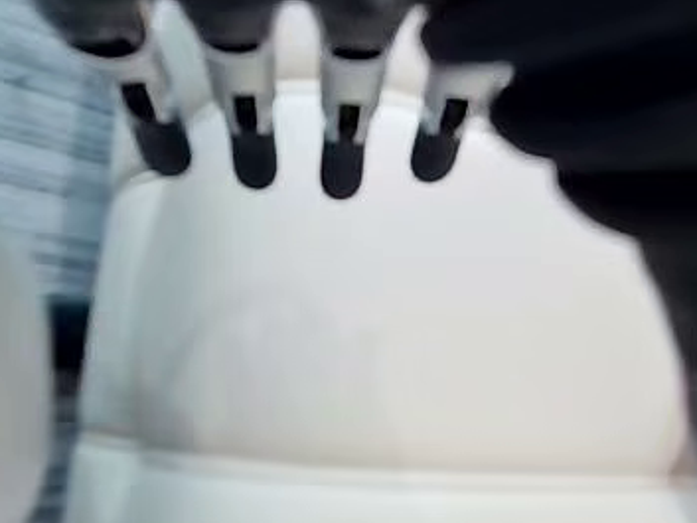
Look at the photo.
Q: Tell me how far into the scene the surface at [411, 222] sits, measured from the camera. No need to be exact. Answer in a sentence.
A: In this image, the depth of the surface at [411, 222] is roughly 276 mm.
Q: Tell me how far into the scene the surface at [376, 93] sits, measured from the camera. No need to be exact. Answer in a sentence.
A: In this image, the depth of the surface at [376, 93] is roughly 118 mm.
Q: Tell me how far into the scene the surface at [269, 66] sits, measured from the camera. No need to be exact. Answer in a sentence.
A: In this image, the depth of the surface at [269, 66] is roughly 106 mm.
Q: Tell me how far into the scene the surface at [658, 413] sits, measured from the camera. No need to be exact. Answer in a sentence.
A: In this image, the depth of the surface at [658, 413] is roughly 353 mm.
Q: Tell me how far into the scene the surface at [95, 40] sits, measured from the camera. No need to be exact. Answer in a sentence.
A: In this image, the depth of the surface at [95, 40] is roughly 89 mm.
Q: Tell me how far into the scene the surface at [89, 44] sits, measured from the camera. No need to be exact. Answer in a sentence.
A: In this image, the depth of the surface at [89, 44] is roughly 90 mm.
